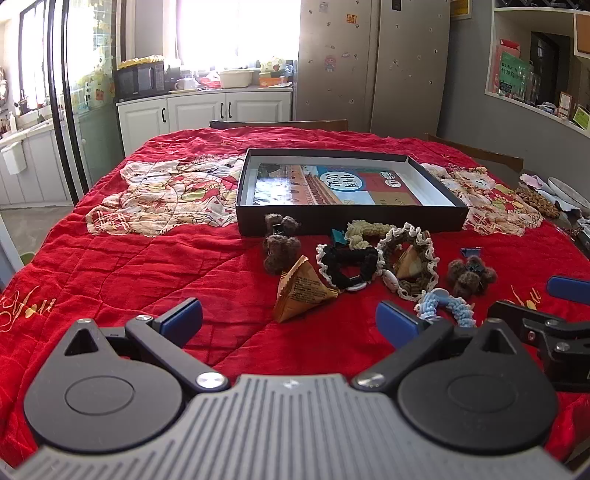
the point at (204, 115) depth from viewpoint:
1.77 meters
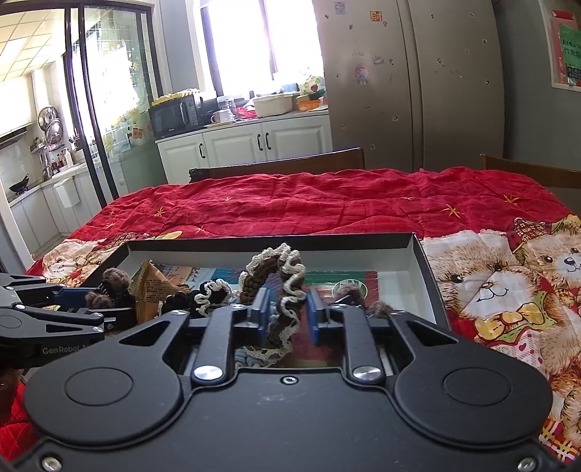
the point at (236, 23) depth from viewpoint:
1.72 meters
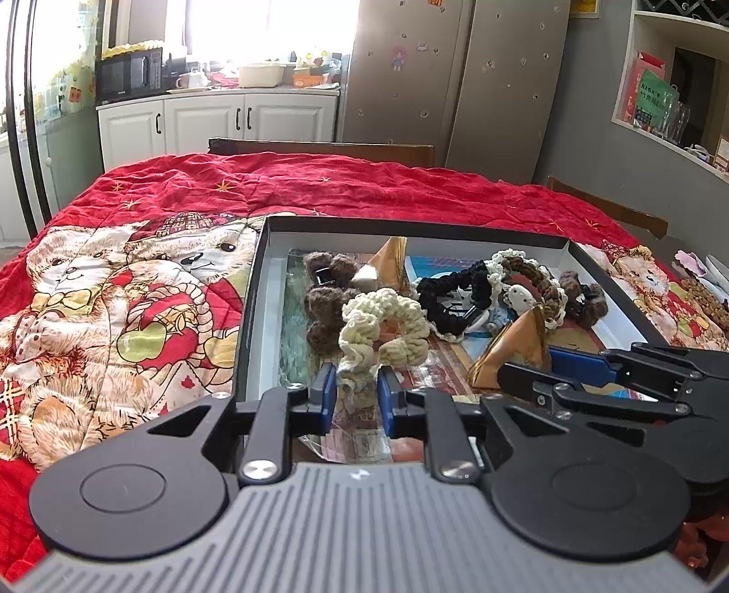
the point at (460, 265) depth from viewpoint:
0.30 meters
